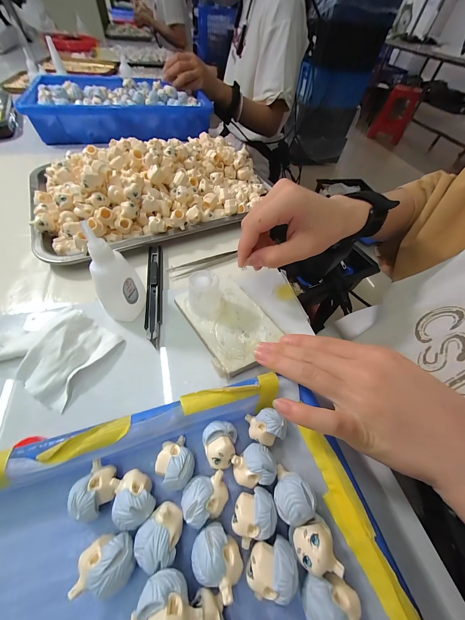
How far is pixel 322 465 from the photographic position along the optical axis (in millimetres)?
144

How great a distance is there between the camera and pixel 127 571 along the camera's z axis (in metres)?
0.116

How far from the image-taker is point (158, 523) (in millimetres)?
123

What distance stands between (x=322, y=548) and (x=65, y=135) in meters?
0.696

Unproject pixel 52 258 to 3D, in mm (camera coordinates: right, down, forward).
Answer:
(-202, -58, 246)

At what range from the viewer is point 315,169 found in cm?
210.0

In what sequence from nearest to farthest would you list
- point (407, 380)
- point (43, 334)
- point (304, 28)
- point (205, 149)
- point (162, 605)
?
point (162, 605) → point (407, 380) → point (43, 334) → point (205, 149) → point (304, 28)

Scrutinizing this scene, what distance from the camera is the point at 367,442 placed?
0.132 m

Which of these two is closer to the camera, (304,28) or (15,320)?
(15,320)

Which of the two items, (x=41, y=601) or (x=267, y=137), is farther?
(x=267, y=137)

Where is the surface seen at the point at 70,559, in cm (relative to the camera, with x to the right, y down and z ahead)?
(-9.2, 14.3, 12.5)

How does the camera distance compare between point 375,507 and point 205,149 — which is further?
point 205,149

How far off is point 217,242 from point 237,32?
0.867m

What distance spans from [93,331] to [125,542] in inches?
6.27

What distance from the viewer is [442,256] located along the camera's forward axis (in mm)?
241

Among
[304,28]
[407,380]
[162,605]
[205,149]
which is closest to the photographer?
[162,605]

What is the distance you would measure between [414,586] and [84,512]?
0.194 m

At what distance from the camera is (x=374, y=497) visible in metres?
0.155

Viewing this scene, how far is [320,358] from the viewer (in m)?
0.166

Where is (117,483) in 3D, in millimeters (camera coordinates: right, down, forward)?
(-71, 107, 136)

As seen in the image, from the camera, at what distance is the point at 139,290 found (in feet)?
0.728

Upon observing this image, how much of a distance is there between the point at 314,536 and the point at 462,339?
0.178 meters

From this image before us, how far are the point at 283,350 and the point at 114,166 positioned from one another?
0.318 meters
